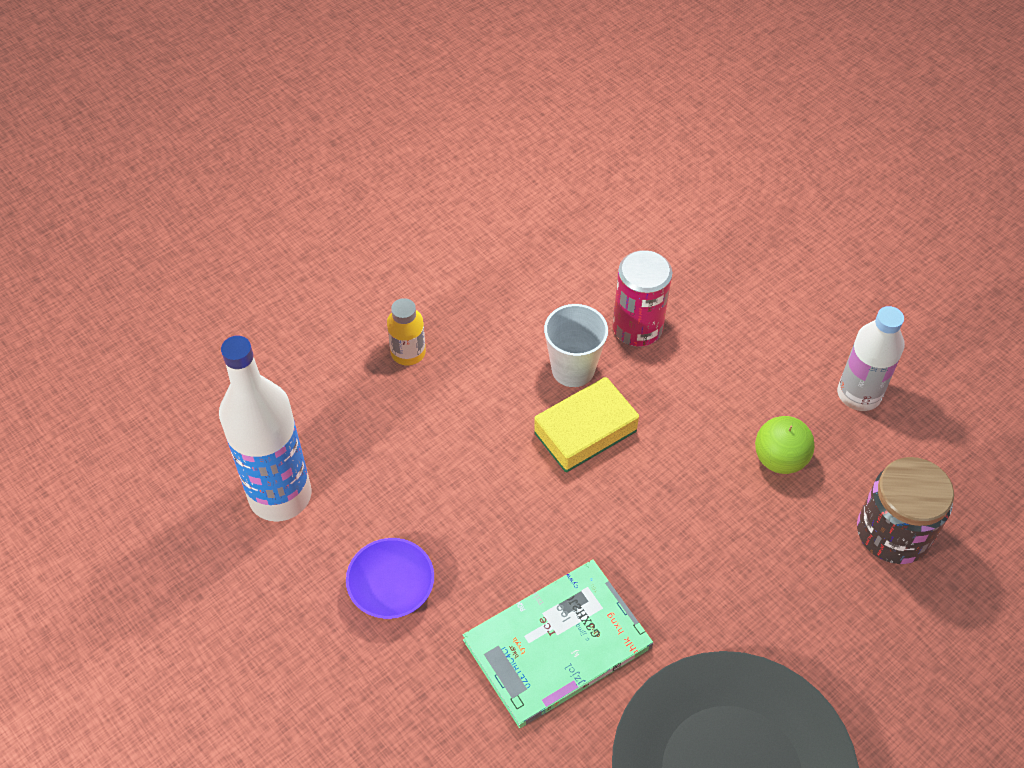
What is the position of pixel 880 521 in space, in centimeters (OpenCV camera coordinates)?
(41.3, 15.4, 145.1)

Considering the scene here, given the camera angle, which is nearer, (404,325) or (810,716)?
(810,716)

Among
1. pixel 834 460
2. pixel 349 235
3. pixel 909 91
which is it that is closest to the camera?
pixel 834 460

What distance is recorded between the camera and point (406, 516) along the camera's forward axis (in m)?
1.535

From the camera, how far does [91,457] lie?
1579 mm

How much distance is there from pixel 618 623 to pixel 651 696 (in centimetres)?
9.2

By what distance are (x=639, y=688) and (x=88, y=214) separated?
1002 millimetres

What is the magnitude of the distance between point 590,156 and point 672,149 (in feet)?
0.392

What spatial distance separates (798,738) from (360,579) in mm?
513

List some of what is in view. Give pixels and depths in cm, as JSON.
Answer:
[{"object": "book", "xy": [557, 643], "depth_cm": 143.1}, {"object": "bowl", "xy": [390, 578], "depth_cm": 148.6}]

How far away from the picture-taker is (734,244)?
177.0 centimetres

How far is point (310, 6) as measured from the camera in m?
2.038

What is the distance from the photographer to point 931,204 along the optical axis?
1.811 m

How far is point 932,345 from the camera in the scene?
65.99 inches

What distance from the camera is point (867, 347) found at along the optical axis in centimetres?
152.9

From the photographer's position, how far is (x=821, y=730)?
1376mm

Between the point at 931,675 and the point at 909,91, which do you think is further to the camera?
the point at 909,91

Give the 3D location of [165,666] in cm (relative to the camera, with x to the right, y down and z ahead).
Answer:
(-38.3, 31.2, 143.1)
